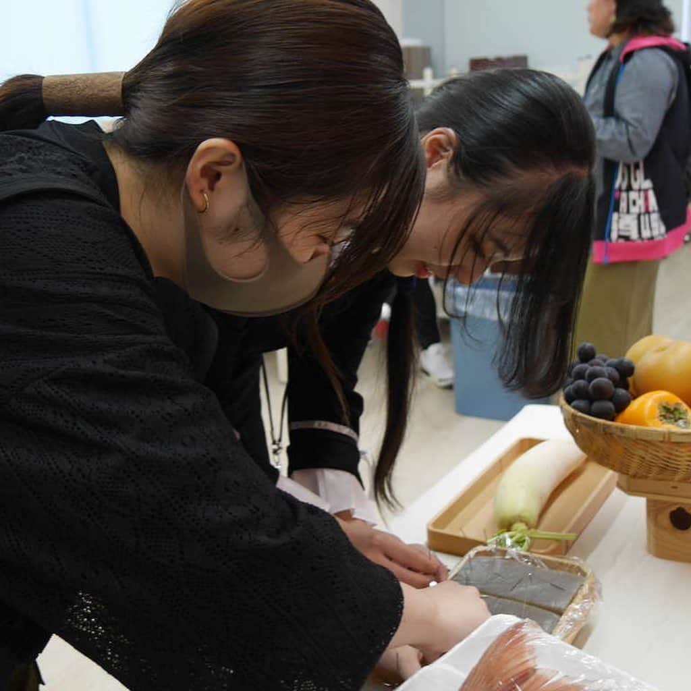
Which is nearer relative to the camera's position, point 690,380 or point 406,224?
point 406,224

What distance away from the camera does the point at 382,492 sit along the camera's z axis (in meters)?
1.29

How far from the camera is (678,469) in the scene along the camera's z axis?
41.2 inches

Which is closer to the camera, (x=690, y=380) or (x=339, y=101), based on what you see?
(x=339, y=101)

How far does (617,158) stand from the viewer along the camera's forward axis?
264cm

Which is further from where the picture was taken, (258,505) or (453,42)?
(453,42)

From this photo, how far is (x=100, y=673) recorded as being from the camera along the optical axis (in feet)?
5.74

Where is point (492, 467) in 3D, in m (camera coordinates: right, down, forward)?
(0.22, 0.18, 1.34)

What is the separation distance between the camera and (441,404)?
3398 millimetres

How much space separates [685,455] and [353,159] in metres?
0.60

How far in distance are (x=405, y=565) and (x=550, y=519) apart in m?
0.25

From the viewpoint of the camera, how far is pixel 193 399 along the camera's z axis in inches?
24.5

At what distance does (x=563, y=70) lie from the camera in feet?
16.0

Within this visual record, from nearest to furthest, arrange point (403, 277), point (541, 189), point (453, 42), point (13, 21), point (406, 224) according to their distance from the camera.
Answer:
1. point (406, 224)
2. point (541, 189)
3. point (403, 277)
4. point (13, 21)
5. point (453, 42)

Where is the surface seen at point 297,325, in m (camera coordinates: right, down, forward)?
(-0.06, -0.03, 1.19)

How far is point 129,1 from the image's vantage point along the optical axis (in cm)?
270

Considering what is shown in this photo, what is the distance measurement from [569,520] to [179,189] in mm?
749

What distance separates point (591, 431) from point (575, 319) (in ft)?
0.52

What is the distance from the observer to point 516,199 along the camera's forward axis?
1.05 m

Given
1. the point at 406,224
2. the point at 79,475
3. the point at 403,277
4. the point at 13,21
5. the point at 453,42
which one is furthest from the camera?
the point at 453,42

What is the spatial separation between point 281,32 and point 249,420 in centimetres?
71

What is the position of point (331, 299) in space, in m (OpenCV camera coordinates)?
(-0.02, -0.05, 0.99)

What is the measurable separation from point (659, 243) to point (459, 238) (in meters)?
1.86
